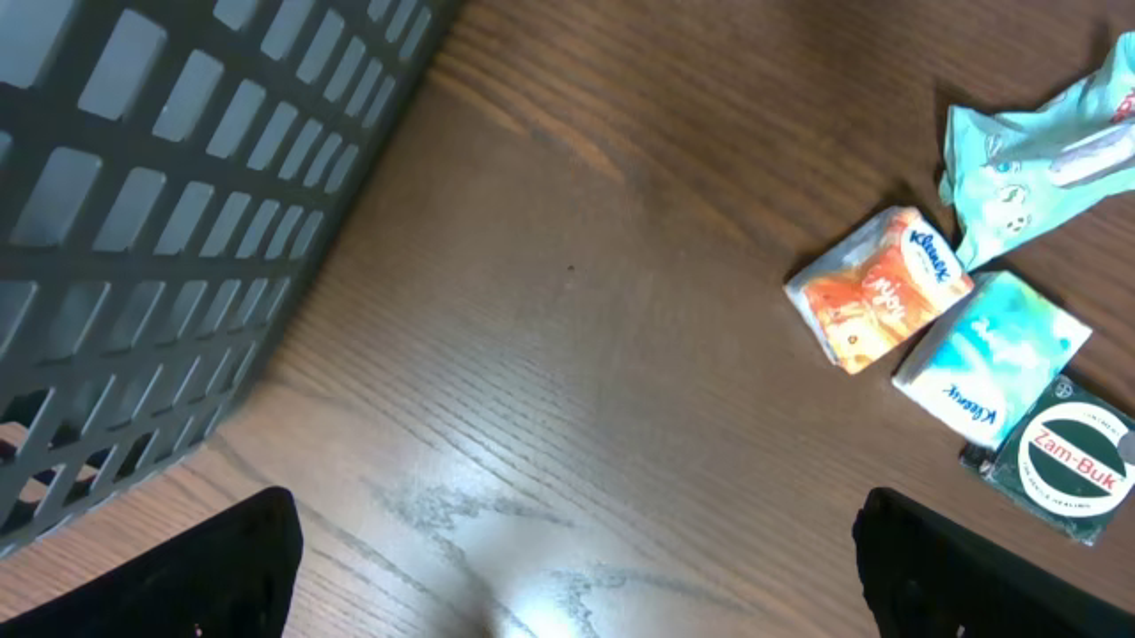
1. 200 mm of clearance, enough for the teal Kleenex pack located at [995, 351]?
Yes.
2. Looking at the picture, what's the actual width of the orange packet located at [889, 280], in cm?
Width-wise, the orange packet located at [889, 280] comes in at 7.4 cm.
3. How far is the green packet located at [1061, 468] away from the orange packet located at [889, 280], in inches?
A string stretched from the green packet located at [1061, 468] to the orange packet located at [889, 280] would measure 5.0 in.
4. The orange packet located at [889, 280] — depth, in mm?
Seen from the camera, the orange packet located at [889, 280] lies at a depth of 272 mm.
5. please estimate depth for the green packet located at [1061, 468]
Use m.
The green packet located at [1061, 468] is at a depth of 0.277 m.
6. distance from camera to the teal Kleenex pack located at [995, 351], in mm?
From where the picture was taken, the teal Kleenex pack located at [995, 351] is about 272 mm away.
